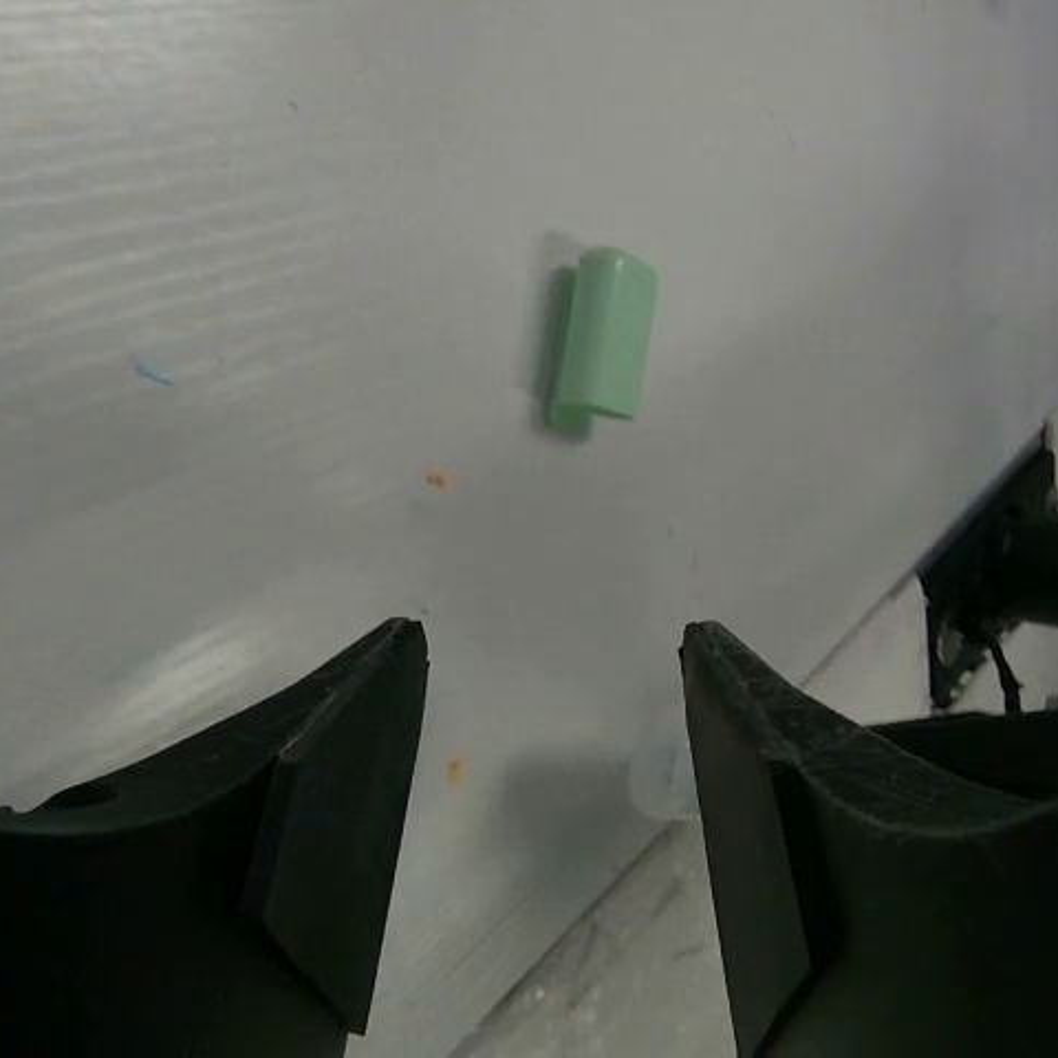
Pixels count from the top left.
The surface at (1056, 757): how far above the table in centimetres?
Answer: 11.3 centimeters
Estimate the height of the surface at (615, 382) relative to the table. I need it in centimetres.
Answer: 1.6 centimeters
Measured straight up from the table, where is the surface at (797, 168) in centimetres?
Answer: 0.0 centimeters
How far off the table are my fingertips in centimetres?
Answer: 5.3 centimeters
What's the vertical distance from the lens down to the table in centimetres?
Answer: 15.4 centimeters
